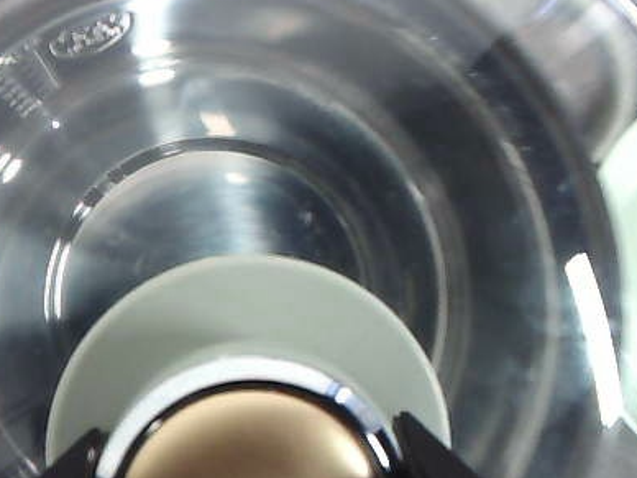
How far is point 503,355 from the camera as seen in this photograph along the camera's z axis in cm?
26.9

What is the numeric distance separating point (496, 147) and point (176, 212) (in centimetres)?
12.7

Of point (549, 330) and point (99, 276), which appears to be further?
point (99, 276)

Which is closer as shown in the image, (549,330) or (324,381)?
(324,381)

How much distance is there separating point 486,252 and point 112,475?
192 millimetres

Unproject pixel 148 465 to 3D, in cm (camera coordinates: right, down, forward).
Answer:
(-2.3, 3.1, 9.9)

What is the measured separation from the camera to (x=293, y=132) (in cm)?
28.7

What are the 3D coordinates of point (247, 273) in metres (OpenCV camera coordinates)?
(-0.012, 0.006, 0.129)

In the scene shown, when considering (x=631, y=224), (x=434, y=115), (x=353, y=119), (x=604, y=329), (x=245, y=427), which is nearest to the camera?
(x=245, y=427)

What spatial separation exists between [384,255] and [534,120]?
0.297ft

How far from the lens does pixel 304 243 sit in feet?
1.00

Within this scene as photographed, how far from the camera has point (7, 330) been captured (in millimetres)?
262

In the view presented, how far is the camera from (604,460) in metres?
0.22

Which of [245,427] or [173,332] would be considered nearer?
[245,427]

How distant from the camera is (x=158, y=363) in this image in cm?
12.2

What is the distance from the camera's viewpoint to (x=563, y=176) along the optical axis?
0.735 ft

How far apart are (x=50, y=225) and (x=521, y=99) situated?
169 mm

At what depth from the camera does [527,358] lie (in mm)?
261

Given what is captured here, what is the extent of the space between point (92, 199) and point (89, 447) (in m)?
0.19

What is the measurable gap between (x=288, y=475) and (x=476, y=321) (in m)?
0.19

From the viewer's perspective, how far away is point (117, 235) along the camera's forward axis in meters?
0.29

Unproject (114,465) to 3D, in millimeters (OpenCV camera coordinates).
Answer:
(-28, 31, 99)

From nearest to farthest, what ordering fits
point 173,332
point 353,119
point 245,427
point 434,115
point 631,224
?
point 245,427 → point 173,332 → point 434,115 → point 353,119 → point 631,224
